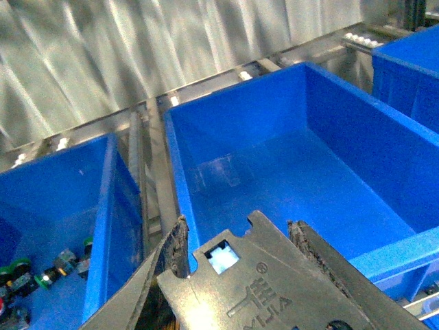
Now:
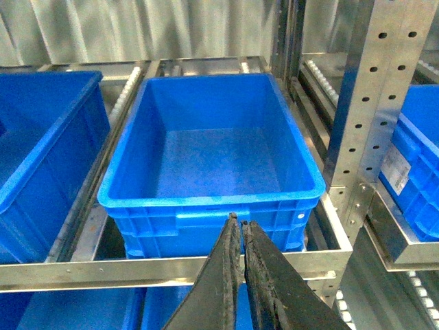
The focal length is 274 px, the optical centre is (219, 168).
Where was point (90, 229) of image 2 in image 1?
hidden
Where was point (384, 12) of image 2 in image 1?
out of view
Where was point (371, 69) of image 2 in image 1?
out of view
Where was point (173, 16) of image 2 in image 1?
[152, 50]
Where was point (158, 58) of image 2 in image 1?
[150, 97]
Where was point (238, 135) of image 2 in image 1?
[277, 146]
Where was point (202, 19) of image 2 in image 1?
[183, 43]
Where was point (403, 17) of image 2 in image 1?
out of view
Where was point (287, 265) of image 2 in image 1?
on the gripper
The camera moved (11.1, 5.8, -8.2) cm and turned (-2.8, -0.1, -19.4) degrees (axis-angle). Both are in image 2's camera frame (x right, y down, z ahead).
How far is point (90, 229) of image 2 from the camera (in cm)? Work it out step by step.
Match in image 1: hidden, so can't triangulate
Estimated depth ≈ 52.7 cm
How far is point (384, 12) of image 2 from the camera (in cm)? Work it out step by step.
Match in image 1: out of view, so can't triangulate
Estimated depth ≈ 35.1 cm
